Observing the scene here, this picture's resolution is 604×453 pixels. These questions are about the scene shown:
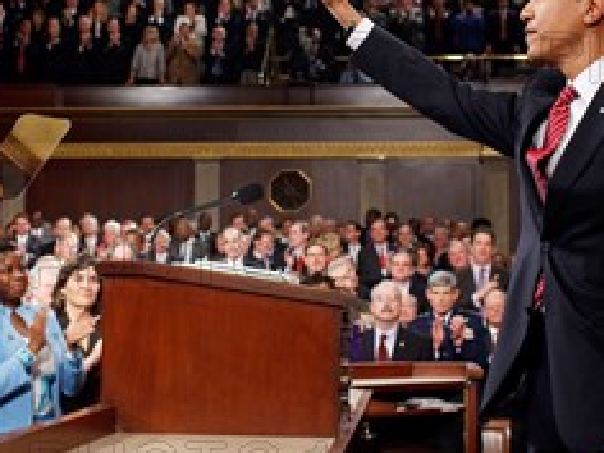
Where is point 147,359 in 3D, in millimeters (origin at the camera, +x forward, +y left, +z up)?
(3857, 463, -395)

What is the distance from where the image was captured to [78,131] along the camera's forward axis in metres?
14.2

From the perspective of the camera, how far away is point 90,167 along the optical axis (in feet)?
47.1

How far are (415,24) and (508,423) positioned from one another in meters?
8.21

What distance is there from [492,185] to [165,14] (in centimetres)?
431

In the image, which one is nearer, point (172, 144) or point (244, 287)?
point (244, 287)

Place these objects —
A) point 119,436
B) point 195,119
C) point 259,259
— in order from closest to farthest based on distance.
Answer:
point 119,436
point 259,259
point 195,119

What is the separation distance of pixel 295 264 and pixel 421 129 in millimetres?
4435

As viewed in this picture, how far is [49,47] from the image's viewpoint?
14414 mm

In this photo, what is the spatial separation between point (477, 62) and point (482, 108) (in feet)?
38.2

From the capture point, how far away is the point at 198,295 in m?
3.84

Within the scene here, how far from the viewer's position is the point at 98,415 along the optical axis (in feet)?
11.9

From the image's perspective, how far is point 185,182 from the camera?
14.4m

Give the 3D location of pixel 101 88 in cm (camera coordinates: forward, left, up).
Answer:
(1424, 225, 155)

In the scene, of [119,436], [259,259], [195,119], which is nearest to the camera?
[119,436]

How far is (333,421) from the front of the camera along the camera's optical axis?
3.86 m

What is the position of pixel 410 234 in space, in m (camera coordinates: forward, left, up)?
(11.72, -0.99, -0.07)

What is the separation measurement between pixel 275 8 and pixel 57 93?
2682mm

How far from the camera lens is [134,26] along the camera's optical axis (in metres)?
14.8

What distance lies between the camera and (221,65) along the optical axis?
14519mm

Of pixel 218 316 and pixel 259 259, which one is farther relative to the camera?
pixel 259 259

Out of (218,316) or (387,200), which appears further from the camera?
(387,200)

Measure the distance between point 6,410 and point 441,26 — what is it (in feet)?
35.5
